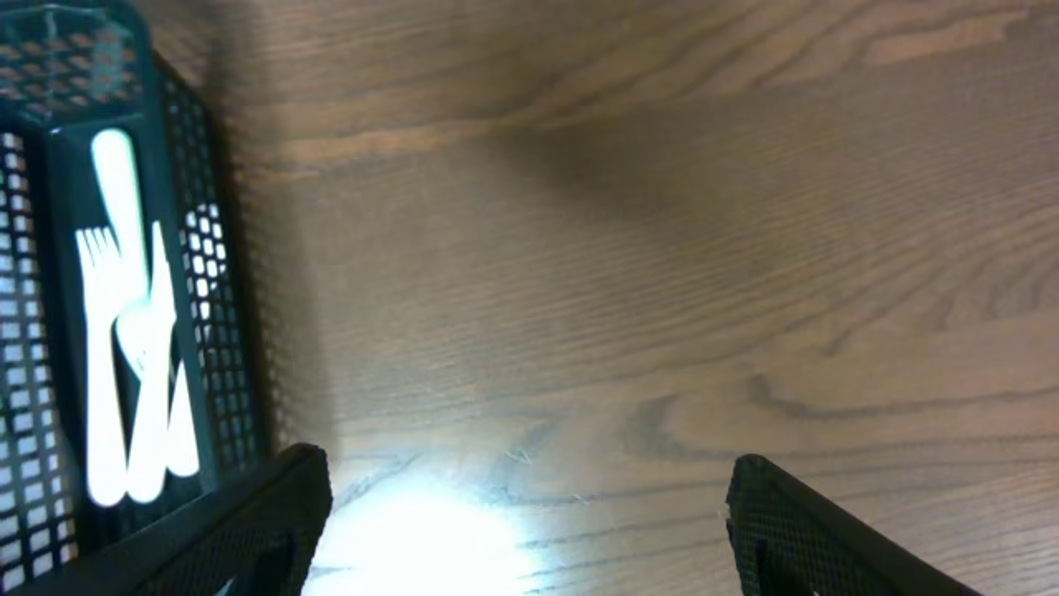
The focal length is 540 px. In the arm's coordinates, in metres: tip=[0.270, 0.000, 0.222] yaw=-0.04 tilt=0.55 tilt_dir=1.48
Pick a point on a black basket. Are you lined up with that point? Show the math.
Black basket: at (86, 80)
Going straight down, the gripper lands at: (513, 398)
Offset right in the image ≈ -0.241 m
Offset up in the image ≈ 0.175 m
Image right, in the arm's axes = (cos(yaw), sin(yaw)) = (cos(-0.04), sin(-0.04)) = (0.999, -0.040)
Image up, in the arm's axes = (-sin(yaw), cos(yaw)) = (0.040, 0.999)
Move = offset right × image right + offset up × image up = -0.241 × (0.999, -0.040) + 0.175 × (0.040, 0.999) = (-0.234, 0.184) m
Target = tip + move = (0.270, 0.000) + (-0.234, 0.184) = (0.036, 0.184) m
Distance to move = √((-0.234)² + 0.184²) = 0.298 m
Lined up (within 0.02 m)? 0.298 ≥ 0.02, so no
